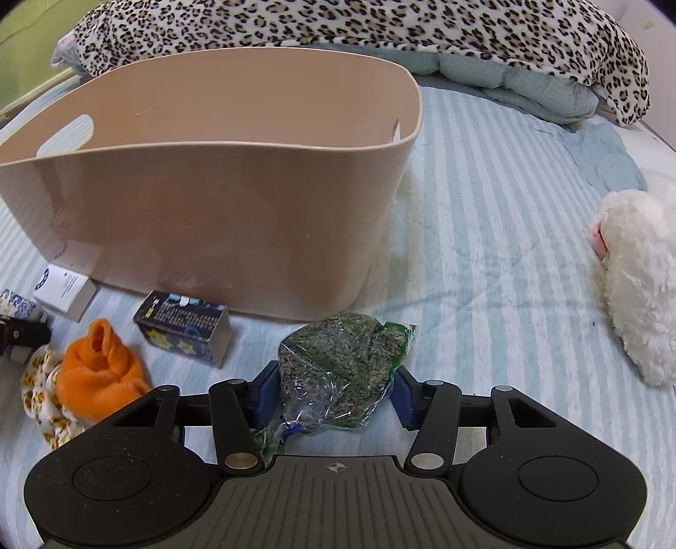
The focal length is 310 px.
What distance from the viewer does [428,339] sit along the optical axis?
17.7 cm

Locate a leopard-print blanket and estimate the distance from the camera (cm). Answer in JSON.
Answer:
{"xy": [380, 30], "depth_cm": 41.0}

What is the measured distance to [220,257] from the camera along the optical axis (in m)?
0.131

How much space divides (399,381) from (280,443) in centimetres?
5.3

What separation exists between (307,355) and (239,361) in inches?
2.14

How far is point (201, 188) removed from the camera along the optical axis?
0.322 feet

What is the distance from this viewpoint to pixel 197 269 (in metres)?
0.140

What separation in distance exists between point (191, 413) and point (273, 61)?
268 mm

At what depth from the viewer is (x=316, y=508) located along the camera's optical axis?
0.045 metres

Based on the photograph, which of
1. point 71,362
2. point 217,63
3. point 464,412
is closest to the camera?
point 464,412

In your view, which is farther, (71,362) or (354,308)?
(354,308)

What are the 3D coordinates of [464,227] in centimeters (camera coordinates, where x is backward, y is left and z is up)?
(-23.8, -10.3, 5.6)

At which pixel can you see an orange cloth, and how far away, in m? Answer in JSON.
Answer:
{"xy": [99, 367], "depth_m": 0.120}

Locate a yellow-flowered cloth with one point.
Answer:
(38,392)

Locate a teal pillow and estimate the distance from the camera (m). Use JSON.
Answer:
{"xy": [507, 71], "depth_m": 0.438}

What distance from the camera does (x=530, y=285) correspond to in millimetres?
206

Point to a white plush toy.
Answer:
(637,275)

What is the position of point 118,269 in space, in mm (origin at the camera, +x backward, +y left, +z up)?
(-152, 128, 16)

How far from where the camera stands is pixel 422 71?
522mm

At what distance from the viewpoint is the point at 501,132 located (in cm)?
37.7

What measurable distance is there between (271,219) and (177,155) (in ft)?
0.135

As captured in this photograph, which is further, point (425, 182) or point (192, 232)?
point (425, 182)
